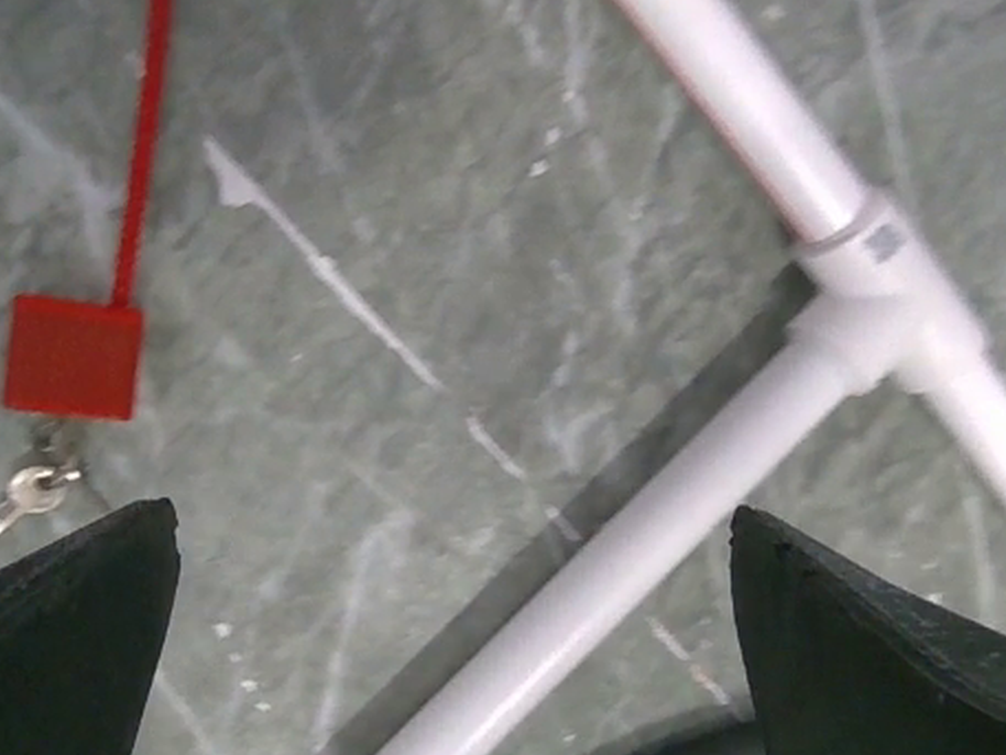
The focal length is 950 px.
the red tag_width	0.033 m
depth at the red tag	0.253 m
